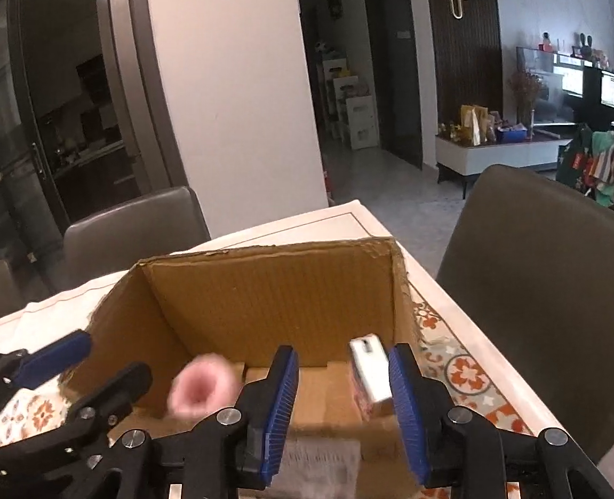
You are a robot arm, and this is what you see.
the point at (409, 171) distance to camera: 8.9 feet
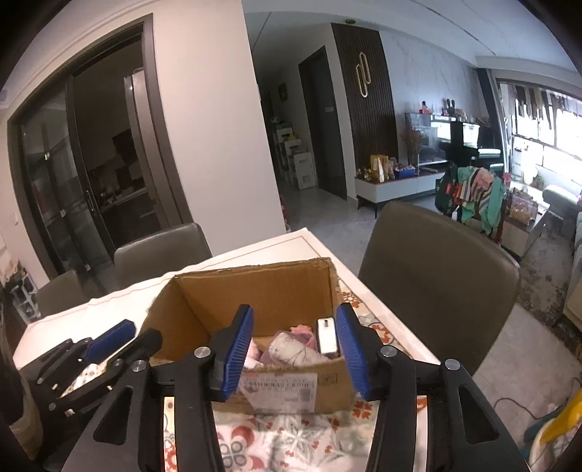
the point at (433, 115) distance to camera: 7.1 feet
